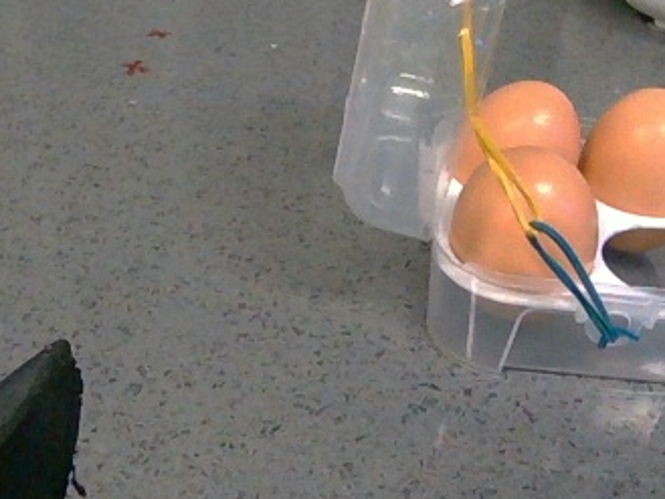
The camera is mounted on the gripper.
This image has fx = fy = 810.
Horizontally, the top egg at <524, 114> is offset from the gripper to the right.
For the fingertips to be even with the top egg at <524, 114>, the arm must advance 16 centimetres.
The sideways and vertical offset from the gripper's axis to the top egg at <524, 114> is 5 centimetres right and 3 centimetres down.
